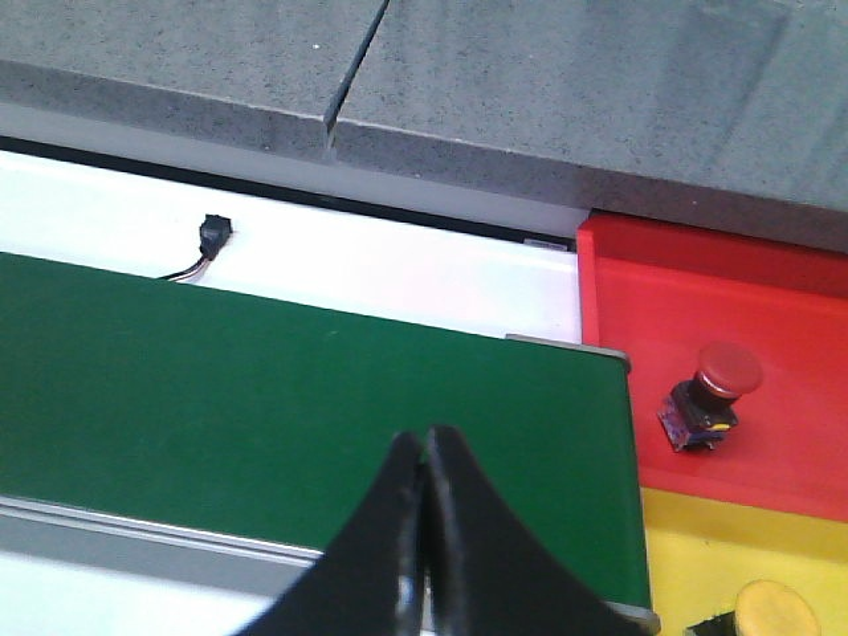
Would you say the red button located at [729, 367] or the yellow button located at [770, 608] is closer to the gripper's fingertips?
The yellow button.
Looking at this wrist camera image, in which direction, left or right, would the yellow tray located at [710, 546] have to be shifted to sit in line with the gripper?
Left.
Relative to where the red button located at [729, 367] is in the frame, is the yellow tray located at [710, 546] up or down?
Down.
